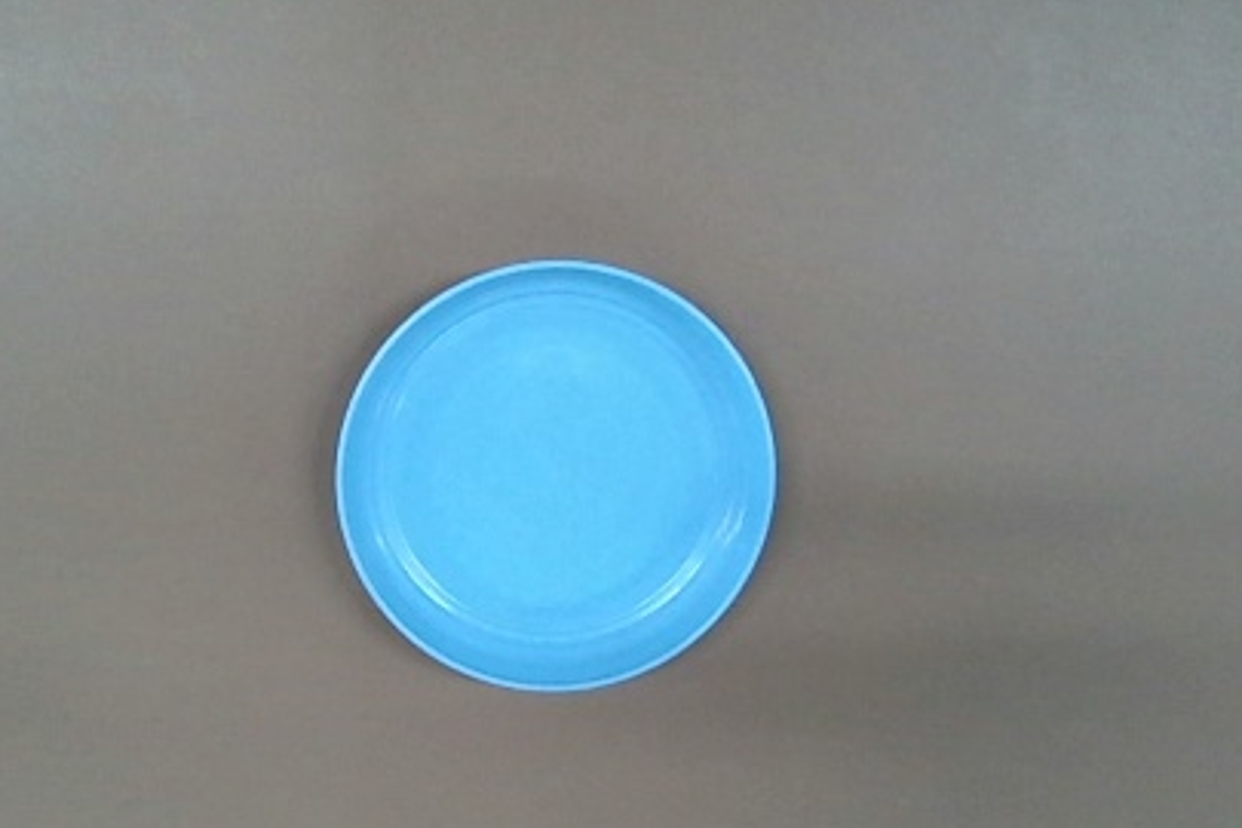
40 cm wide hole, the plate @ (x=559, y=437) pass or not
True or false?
True.
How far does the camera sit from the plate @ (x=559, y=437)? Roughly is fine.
About 54 cm.
